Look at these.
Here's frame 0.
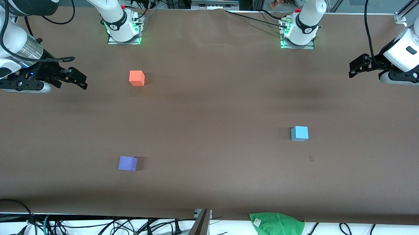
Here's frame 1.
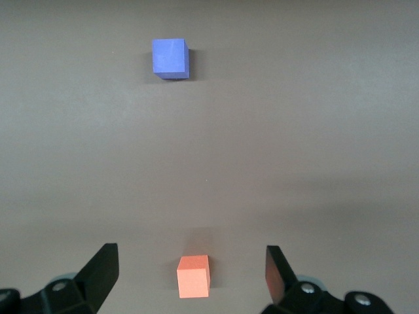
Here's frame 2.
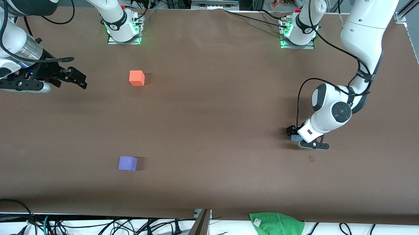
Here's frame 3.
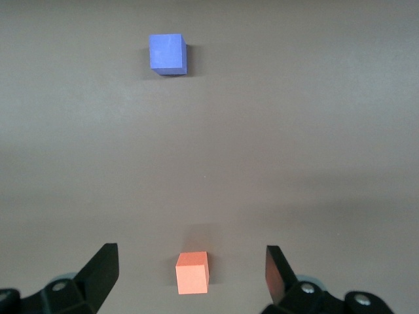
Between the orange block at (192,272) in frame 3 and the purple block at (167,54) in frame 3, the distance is 43.0 centimeters.
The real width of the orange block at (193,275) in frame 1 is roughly 6.6 centimeters.
